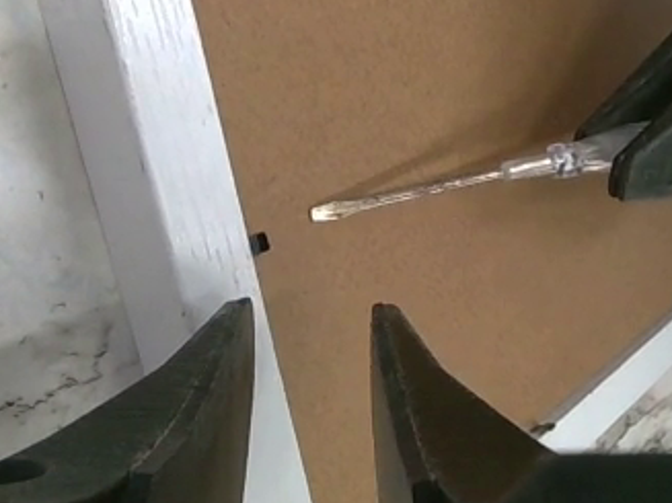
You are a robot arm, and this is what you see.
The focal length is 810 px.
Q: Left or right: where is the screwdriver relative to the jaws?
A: Right
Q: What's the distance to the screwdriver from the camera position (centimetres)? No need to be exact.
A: 20 centimetres
